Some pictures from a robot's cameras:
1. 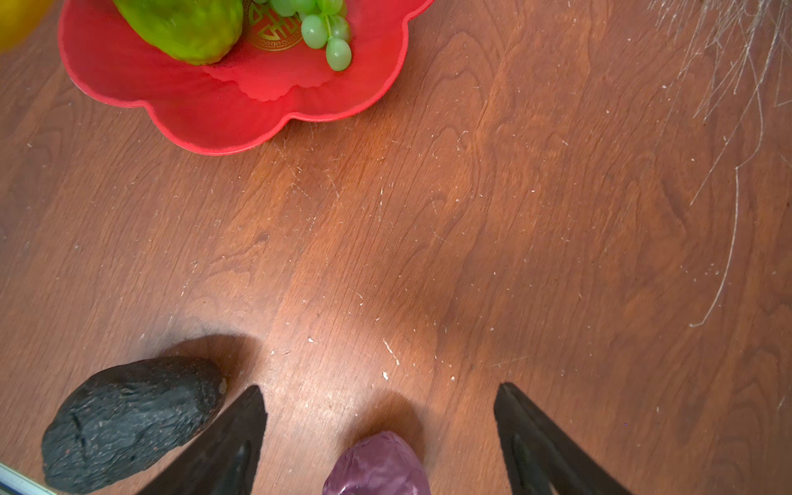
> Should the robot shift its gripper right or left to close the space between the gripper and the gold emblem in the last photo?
Left.
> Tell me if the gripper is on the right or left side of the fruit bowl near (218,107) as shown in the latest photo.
Right.
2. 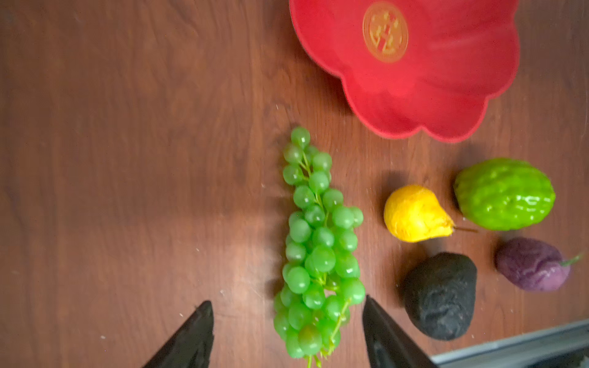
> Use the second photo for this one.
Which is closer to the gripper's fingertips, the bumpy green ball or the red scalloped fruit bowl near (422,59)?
The bumpy green ball.
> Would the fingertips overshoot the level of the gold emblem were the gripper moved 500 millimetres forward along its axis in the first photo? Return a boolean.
True
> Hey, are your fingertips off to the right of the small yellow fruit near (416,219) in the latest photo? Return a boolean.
False
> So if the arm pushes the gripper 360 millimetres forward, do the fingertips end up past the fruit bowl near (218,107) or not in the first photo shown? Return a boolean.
True
